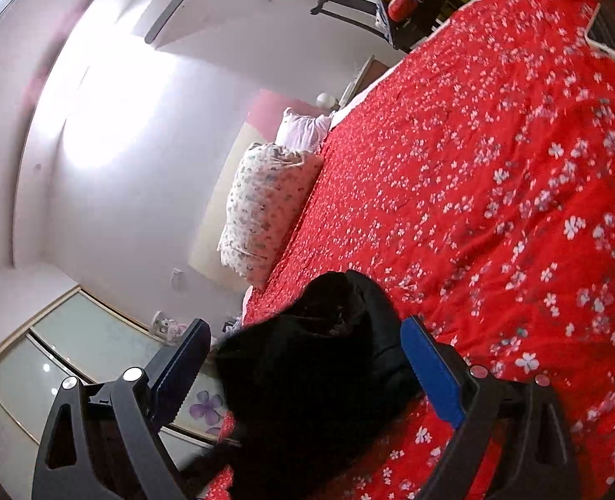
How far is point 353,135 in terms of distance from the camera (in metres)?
0.763

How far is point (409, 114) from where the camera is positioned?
0.364 m

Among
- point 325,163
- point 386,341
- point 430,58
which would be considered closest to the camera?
point 386,341

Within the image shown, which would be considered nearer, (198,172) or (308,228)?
(308,228)

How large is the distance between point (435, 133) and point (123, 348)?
256.4 cm

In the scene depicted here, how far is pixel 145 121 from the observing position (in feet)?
5.373

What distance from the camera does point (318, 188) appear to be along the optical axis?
0.996m

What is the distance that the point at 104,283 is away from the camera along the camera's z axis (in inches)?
78.04

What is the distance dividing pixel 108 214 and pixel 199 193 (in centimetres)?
98.8

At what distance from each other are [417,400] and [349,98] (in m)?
1.655

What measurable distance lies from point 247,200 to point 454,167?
103.9cm

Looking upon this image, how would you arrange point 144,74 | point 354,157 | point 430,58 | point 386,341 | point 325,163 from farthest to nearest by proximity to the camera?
point 144,74 → point 325,163 → point 354,157 → point 430,58 → point 386,341

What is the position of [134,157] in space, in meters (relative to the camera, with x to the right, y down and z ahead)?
(-1.472, -0.789, 1.710)

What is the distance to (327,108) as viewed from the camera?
64.82 inches

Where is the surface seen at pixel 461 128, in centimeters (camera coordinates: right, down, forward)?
(16.6, -13.0, 21.5)

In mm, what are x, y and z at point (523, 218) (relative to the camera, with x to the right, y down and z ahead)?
(126, -18, 109)

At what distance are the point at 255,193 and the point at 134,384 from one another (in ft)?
3.674

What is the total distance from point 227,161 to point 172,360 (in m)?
1.887

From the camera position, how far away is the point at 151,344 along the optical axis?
2.023 m

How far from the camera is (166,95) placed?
1.601m

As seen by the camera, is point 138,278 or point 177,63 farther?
point 138,278

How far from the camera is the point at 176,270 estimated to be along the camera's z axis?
200.6cm

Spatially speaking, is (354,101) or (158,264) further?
(158,264)
